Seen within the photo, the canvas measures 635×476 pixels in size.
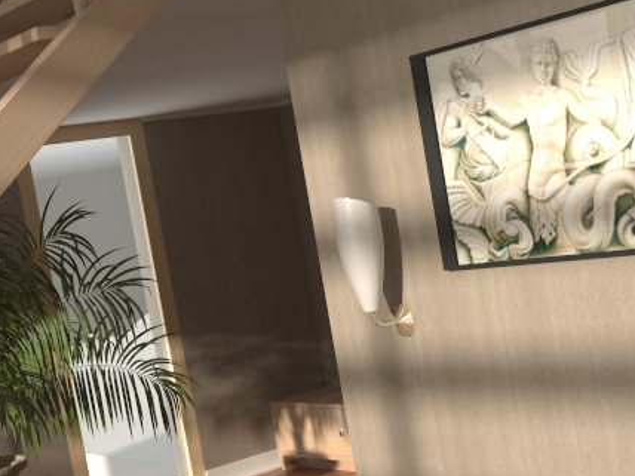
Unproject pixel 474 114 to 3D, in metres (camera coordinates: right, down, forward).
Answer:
(0.34, -0.26, 2.84)

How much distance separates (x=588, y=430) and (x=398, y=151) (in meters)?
0.79

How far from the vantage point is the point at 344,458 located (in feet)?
26.4

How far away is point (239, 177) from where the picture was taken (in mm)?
8742

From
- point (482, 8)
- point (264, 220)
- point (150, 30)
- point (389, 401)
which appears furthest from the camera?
point (264, 220)

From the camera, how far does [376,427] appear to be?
3.29 m

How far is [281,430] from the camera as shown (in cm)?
855

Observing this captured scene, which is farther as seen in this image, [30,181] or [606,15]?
[30,181]

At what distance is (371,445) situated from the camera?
3318 mm

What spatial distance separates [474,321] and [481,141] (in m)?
0.41

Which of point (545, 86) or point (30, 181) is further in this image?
point (30, 181)

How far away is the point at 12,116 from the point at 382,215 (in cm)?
88

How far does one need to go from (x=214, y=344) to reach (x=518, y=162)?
592 centimetres

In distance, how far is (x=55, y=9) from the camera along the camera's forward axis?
3670 mm

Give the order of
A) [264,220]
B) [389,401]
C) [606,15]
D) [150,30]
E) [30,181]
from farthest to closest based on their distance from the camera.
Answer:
[264,220] → [30,181] → [150,30] → [389,401] → [606,15]

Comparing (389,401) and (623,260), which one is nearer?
(623,260)

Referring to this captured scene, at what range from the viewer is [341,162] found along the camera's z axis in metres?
3.24

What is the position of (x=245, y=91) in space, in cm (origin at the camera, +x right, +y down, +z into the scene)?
(-42, -85, 772)

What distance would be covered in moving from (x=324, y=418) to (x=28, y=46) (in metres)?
5.33

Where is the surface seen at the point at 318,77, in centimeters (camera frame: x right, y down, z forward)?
(0, -39, 326)

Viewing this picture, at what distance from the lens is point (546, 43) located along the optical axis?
2.65 meters

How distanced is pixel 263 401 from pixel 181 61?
136 inches

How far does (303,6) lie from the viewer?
129 inches
